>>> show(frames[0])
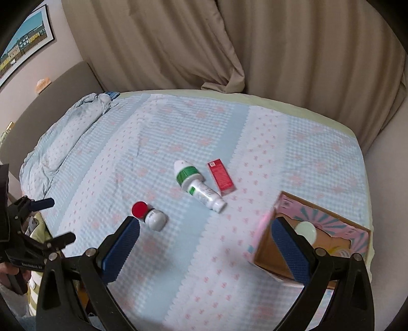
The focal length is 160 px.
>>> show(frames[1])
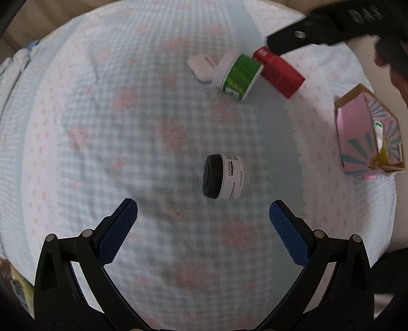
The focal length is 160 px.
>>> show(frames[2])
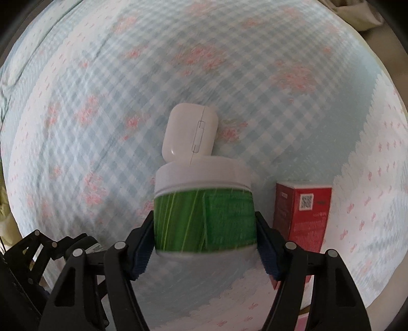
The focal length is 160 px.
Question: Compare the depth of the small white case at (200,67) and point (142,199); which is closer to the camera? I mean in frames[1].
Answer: point (142,199)

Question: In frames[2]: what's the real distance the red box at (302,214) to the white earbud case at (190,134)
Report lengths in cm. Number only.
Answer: 10.0

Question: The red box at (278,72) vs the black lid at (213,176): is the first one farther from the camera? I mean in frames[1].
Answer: Yes.

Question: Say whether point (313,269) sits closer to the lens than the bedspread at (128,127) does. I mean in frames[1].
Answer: Yes.

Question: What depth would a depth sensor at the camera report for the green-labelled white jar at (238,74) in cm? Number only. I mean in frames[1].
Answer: 19.7

